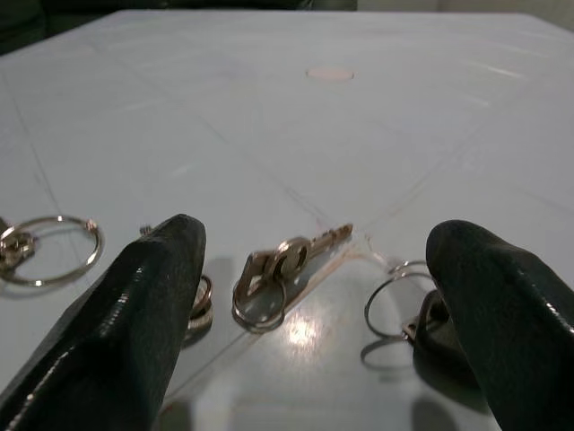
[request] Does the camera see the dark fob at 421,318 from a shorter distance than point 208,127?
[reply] yes
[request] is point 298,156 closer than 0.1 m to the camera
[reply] no
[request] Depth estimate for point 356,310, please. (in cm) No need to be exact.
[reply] 14
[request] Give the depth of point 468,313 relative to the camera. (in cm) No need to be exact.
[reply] 8
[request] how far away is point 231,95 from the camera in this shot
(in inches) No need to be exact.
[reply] 13
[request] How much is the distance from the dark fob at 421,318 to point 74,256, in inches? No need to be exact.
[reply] 6
